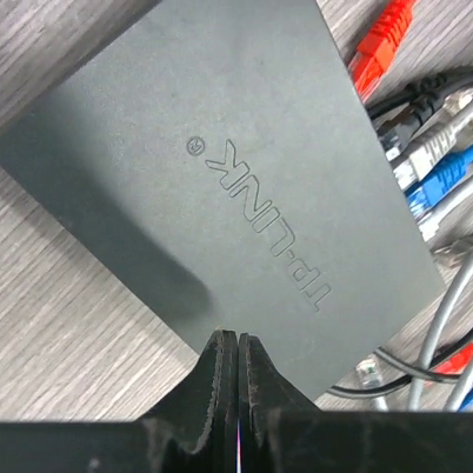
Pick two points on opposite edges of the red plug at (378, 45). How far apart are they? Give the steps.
Physical size ≈ 1.3 cm
Endpoints: (363, 38), (395, 54)
Size in pixels = sqrt((395 - 363)^2 + (54 - 38)^2) = 36 px
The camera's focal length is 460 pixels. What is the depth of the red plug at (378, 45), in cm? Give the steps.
Distance from the camera = focal length * physical size / size in pixels = 460 * 1.3 / 36 = 16.6 cm
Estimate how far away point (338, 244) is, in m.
0.175
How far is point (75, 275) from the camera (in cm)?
17.0
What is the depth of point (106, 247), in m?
0.142
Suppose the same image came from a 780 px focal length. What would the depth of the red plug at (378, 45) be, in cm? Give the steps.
Distance from the camera = focal length * physical size / size in pixels = 780 * 1.3 / 36 = 28.2 cm
